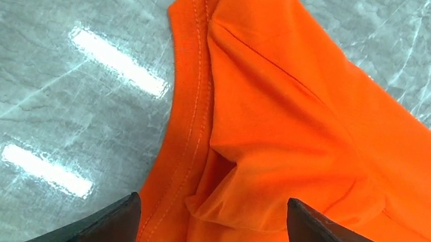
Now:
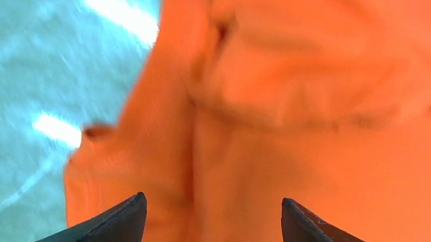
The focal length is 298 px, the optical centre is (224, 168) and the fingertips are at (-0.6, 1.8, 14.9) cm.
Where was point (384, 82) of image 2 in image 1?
[347, 196]
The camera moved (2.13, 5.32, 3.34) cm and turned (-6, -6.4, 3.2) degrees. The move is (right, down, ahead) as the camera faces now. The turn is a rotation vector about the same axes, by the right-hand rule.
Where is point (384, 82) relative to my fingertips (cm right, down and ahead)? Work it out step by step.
In image 1: (347, 196)
Lens distortion: small
Without the rotation = (347, 196) rotated by (6, 6.4, -3.2) degrees = (388, 157)
Shift in y = 157 - 82 = 75 px
Pixels from centre = 157 - 168 = -11 px
Depth = (focal length × move down - pixels from centre × move ahead) / shift = (298 × 5.32 - (-11) × 3.34) / 75 = (1585.36 - (-36.74)) / 75 = 1622.1 / 75 = 21.6 cm
Right of the camera ≈ 11.7 cm
Down from the camera ≈ -6.4 cm
Offset = (right, down, depth) - fingertips = (11.7, -6.4, 21.6) - (-0.6, 1.8, 14.9) = (12.3, -8.2, 6.7) cm
Between the fingers? no
